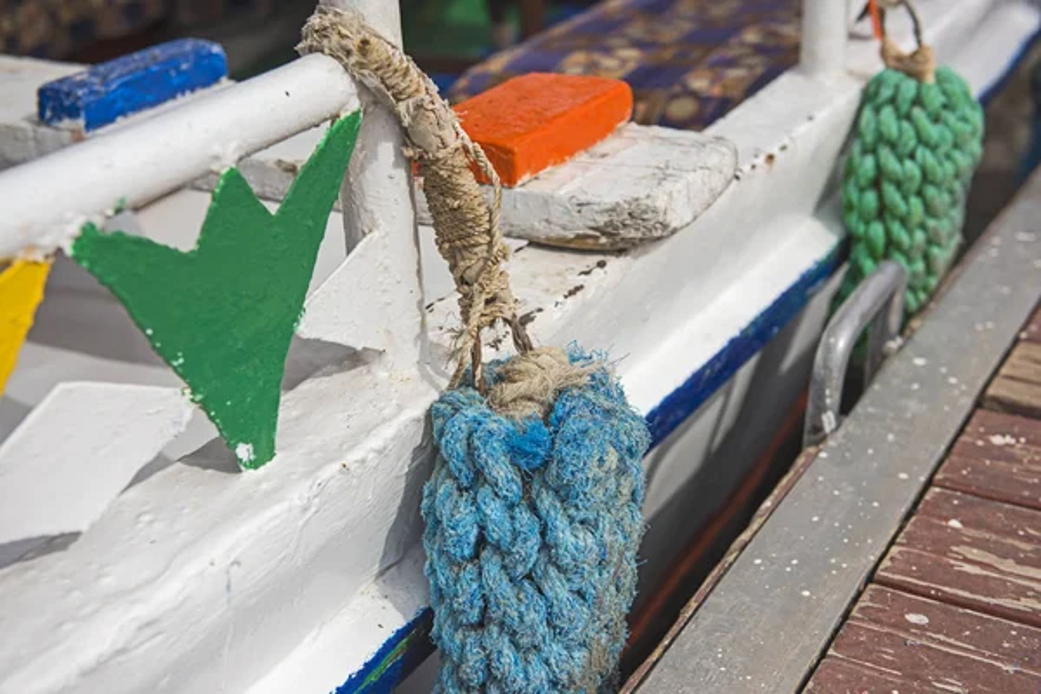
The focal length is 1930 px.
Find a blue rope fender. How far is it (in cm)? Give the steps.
Pixel: (509, 434)
Edge pixels: (353, 13), (576, 689)
Size in pixels = √((576 - 353)² + (689 - 13)²) = 712 px
Actual size ≈ 58.1 cm
Depth = focal length × actual size / size in pixels = 1930 × 58.1 / 712 = 157.5 cm
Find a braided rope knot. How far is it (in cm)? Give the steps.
Pixel: (910, 176)
Edge pixels: (910, 311), (930, 58)
Size in pixels = √((930 - 910)² + (311 - 58)²) = 254 px
Actual size ≈ 30.1 cm
Depth = focal length × actual size / size in pixels = 1930 × 30.1 / 254 = 228.7 cm
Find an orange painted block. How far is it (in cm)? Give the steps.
Pixel: (543, 120)
Edge pixels: (471, 137), (632, 99)
Size in pixels = √((632 - 471)² + (137 - 99)²) = 165 px
Actual size ≈ 16.5 cm
Depth = focal length × actual size / size in pixels = 1930 × 16.5 / 165 = 193.0 cm
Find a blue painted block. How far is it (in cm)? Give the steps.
Pixel: (132, 84)
Edge pixels: (39, 111), (224, 56)
Size in pixels = √((224 - 39)² + (111 - 56)²) = 193 px
Actual size ≈ 21.4 cm
Depth = focal length × actual size / size in pixels = 1930 × 21.4 / 193 = 214.0 cm
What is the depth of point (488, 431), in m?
1.560
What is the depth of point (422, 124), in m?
1.544
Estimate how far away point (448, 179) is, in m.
1.561
